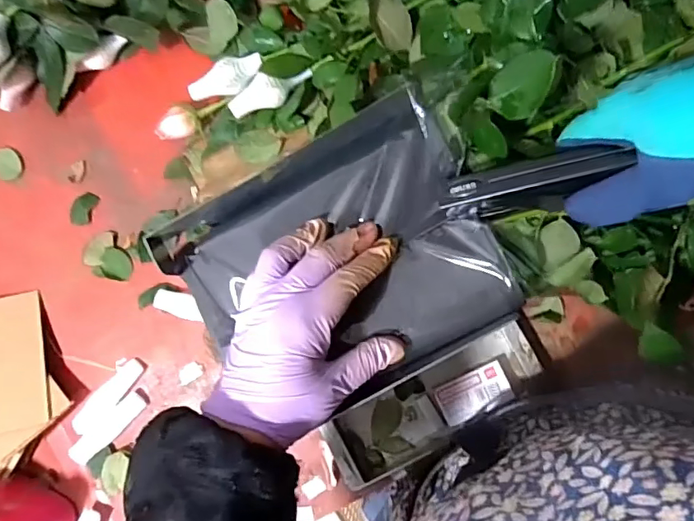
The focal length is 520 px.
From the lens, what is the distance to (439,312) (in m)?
0.352

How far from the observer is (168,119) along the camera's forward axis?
0.513 m

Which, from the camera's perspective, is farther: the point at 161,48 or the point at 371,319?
the point at 161,48

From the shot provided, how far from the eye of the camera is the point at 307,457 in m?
0.512

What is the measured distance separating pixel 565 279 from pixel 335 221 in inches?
6.27

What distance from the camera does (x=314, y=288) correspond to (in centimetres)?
32.3

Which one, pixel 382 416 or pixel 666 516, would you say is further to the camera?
pixel 382 416

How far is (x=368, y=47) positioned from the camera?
48.7 centimetres

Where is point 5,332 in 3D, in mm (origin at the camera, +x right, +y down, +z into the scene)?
(-353, 75, 539)

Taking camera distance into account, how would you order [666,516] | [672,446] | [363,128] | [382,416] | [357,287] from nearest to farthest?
[666,516]
[672,446]
[357,287]
[363,128]
[382,416]

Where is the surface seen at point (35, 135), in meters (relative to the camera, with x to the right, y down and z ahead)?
(-0.336, -0.135, 0.564)

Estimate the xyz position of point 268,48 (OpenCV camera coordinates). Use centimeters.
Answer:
(-7.6, -20.4, 50.2)

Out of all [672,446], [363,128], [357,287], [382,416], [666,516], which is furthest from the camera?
[382,416]

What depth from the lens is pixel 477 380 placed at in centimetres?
47.9

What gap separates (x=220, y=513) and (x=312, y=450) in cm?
25.3

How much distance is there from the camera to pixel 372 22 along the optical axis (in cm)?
46.2

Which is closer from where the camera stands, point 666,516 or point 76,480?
point 666,516

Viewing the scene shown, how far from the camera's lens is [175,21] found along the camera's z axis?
1.681 ft

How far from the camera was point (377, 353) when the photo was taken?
0.335m

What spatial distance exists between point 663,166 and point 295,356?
22.5 cm

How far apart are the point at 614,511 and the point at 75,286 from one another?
0.521 m

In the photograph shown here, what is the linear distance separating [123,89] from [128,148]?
6.3 cm

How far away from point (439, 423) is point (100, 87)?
489mm
